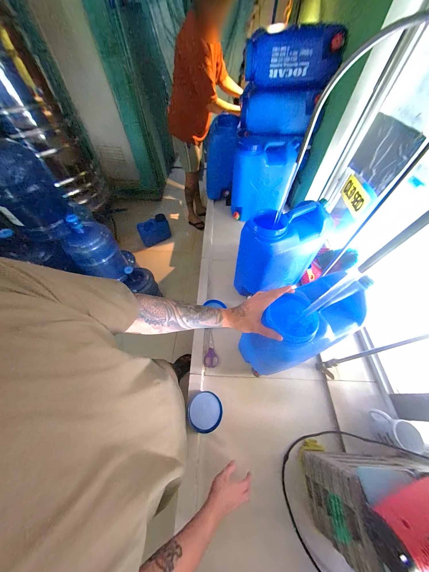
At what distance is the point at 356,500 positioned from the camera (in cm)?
35.4

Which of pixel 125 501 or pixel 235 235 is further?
pixel 235 235

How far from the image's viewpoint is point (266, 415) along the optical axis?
64.1 cm

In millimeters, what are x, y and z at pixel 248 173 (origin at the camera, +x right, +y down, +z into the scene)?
(193, -640, 1044)

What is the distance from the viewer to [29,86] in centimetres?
114.8

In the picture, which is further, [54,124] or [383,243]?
[54,124]

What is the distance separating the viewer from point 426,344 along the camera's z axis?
2.142 feet

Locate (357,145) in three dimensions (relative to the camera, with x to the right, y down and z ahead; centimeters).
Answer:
(70.9, -69.3, 90.4)

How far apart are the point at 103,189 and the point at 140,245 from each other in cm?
59.4

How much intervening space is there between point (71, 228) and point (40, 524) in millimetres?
1140

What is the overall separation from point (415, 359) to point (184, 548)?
0.883 meters

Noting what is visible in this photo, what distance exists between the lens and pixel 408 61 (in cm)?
65.2

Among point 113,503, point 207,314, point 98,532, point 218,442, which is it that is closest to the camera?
point 98,532

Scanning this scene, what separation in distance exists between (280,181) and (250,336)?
862 mm

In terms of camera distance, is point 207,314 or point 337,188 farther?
point 337,188

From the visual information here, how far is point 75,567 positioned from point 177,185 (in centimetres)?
277.6

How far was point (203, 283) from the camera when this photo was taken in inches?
37.15

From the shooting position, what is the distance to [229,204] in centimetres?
135.5

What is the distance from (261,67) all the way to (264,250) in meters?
0.986

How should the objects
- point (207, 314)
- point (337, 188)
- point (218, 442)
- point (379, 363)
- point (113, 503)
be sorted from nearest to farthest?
1. point (113, 503)
2. point (207, 314)
3. point (218, 442)
4. point (379, 363)
5. point (337, 188)

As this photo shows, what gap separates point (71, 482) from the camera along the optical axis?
153 mm

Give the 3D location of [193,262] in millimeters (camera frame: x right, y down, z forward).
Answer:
(-212, -245, 1889)

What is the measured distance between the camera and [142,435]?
27.2 centimetres
